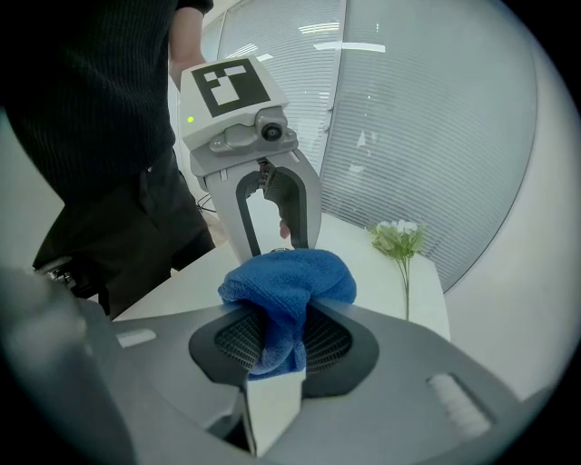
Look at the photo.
which nearer the blue cloth at (288, 276) or the spot at pixel (261, 243): blue cloth at (288, 276)
which nearer the spot at pixel (322, 311) or the spot at pixel (315, 231): spot at pixel (322, 311)
which nearer the spot at pixel (389, 267) or the spot at pixel (212, 130): spot at pixel (212, 130)
camera range to the spot at pixel (188, 140) (metres): 0.08
line length the spot at pixel (322, 311) to the spot at pixel (315, 231) (metres): 0.07
d(the spot at pixel (389, 267), the blue cloth at (288, 276)) (metres): 0.36
the spot at pixel (297, 284) depth estimate (metres): 0.09
